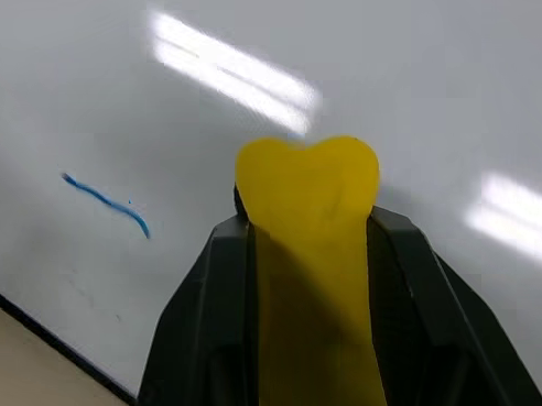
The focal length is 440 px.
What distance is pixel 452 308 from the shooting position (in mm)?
67

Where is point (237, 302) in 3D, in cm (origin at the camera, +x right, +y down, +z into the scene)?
(-0.5, 1.5, 6.7)

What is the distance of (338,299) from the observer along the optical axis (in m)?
0.092

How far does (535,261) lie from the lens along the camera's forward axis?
0.403ft

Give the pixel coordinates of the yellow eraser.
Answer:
[309,198]

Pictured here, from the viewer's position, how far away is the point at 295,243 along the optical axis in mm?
93

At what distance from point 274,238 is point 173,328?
33mm

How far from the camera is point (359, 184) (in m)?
0.094

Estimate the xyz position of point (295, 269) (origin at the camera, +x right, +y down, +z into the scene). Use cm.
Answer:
(0.5, 1.4, 9.3)

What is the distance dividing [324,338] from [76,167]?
11.0cm

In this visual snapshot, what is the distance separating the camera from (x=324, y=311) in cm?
9.2

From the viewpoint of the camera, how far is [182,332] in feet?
0.216

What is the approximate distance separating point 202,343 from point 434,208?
90 mm

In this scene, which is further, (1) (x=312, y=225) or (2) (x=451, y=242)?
(2) (x=451, y=242)

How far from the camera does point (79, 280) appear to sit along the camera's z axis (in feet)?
0.520

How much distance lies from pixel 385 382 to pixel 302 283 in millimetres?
24

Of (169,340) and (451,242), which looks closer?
(169,340)

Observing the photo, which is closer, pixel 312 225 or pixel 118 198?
pixel 312 225
